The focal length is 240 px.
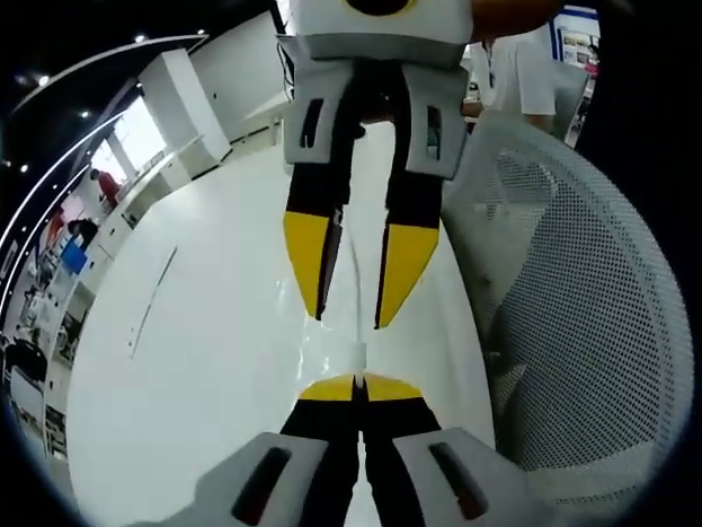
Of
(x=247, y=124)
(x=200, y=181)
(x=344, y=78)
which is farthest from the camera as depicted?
(x=247, y=124)

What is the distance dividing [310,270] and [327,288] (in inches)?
0.64

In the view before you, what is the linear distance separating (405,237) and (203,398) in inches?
12.07

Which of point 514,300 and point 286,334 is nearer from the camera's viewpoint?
point 514,300

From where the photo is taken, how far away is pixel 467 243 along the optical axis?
0.931 feet

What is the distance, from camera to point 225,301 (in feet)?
1.05

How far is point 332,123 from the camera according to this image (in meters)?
0.09

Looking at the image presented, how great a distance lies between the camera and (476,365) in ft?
0.62

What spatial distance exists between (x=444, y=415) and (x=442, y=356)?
0.195 ft

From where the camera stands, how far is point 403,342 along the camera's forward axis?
22.6 cm

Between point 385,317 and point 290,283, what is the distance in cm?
22.7

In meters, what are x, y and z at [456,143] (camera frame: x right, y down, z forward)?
(0.047, -0.053, 0.089)

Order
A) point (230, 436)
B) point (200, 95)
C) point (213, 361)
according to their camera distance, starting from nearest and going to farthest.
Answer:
point (230, 436), point (213, 361), point (200, 95)

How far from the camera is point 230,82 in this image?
10.602 feet

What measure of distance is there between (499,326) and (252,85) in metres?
5.12

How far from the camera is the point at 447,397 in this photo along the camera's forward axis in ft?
0.59

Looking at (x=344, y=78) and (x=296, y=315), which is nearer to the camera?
(x=344, y=78)

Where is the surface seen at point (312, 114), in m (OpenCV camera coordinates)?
(-0.018, -0.068, 0.094)

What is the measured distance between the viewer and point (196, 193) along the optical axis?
67.2 centimetres

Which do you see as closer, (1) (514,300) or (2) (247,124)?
(1) (514,300)

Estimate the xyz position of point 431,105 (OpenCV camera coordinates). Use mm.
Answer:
(35, -70, 86)

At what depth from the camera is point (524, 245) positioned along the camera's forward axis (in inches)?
7.57

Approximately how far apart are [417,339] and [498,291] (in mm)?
102
